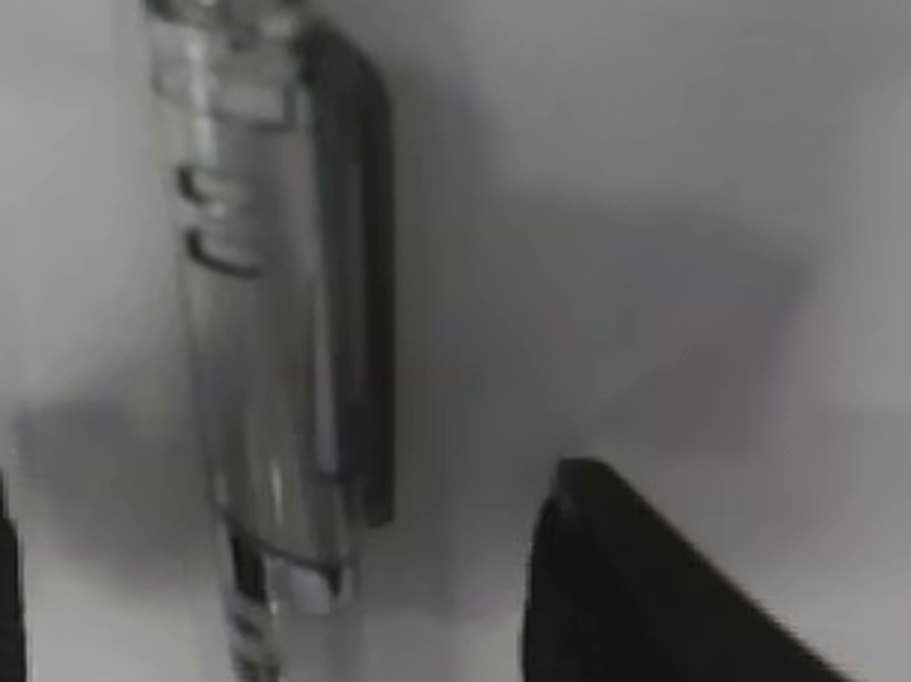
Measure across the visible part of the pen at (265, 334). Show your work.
True size ~ 1.6 cm
Opposite edges: (184, 344), (393, 319)
Size in pixels = sqrt((393 - 184)**2 + (344 - 319)**2) = 210 px
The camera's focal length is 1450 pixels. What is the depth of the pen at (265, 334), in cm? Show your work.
Depth = focal length * true size / size in pixels = 1450 * 1.6 / 210 = 11.0 cm
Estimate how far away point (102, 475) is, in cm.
12.2
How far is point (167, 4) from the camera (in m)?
0.093
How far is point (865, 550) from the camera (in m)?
0.122
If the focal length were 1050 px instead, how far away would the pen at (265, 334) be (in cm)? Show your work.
Depth = focal length * true size / size in pixels = 1050 * 1.6 / 210 = 8.0 cm
